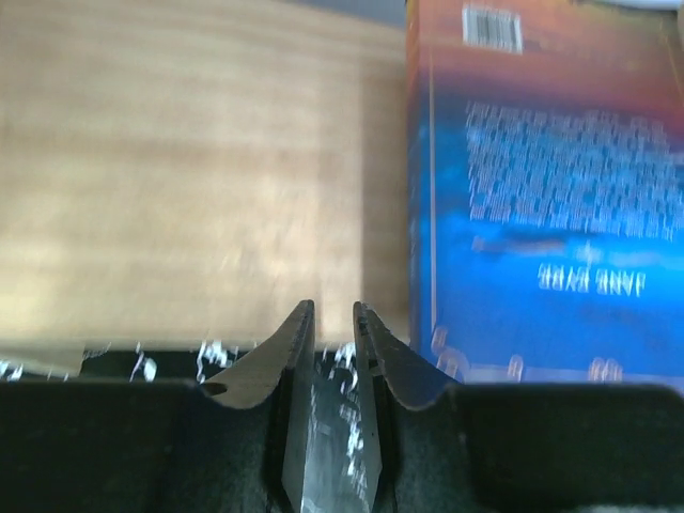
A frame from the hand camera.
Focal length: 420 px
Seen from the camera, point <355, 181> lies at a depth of 219mm.
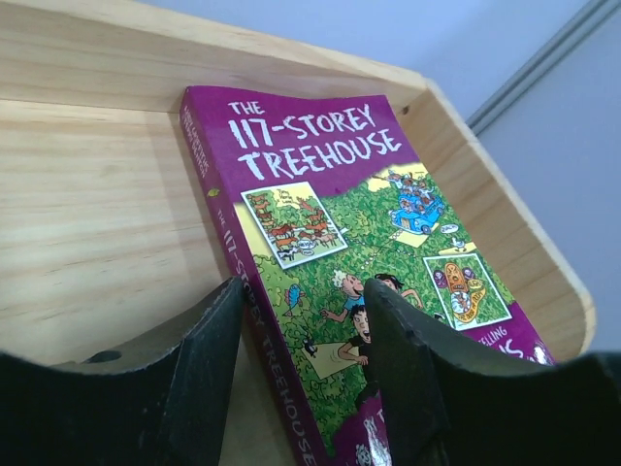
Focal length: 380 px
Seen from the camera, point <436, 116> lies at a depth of 254mm.
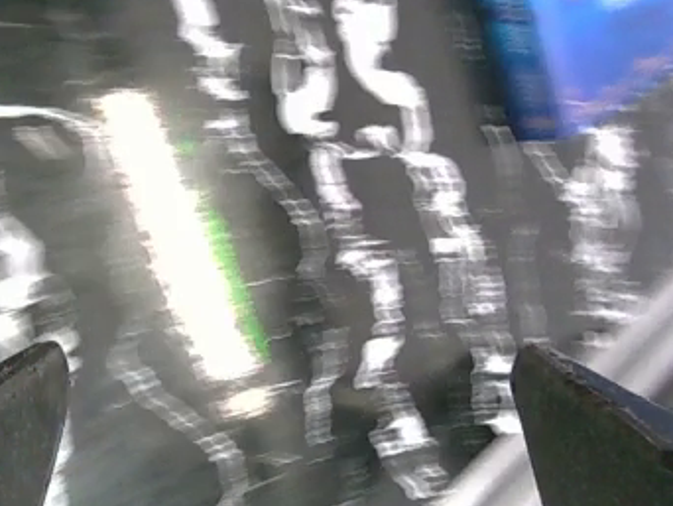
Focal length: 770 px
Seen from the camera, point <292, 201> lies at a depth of 277mm.
